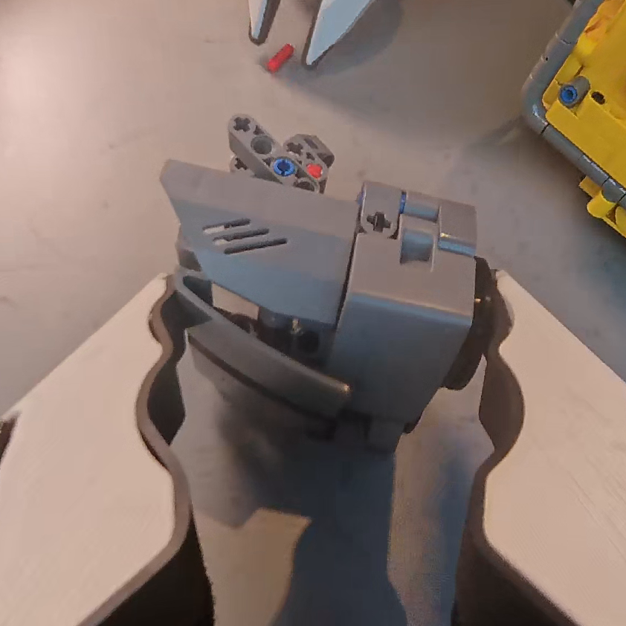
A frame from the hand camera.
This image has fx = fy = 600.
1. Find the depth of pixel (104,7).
9.8in
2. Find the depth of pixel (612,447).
3.3in
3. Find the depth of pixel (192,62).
9.7in
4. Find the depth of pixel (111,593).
2.6in
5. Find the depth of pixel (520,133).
10.5in
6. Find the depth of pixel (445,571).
6.6in
